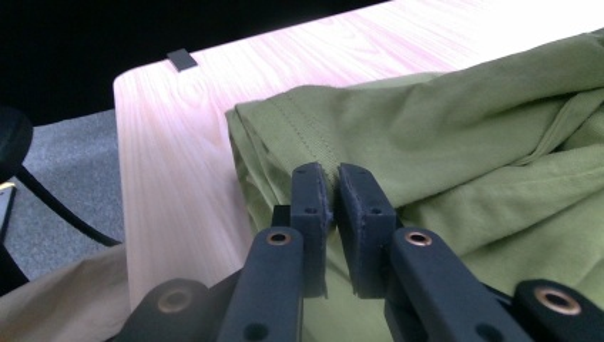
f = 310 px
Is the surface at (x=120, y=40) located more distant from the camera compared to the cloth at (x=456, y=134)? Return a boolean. true
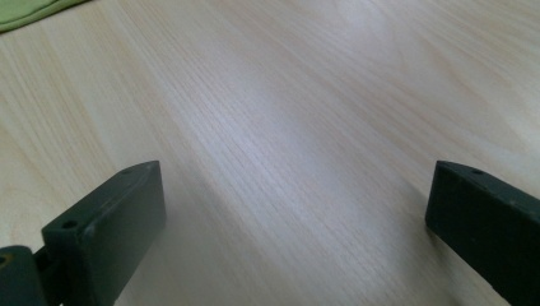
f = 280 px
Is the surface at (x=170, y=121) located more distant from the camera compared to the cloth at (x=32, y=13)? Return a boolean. false
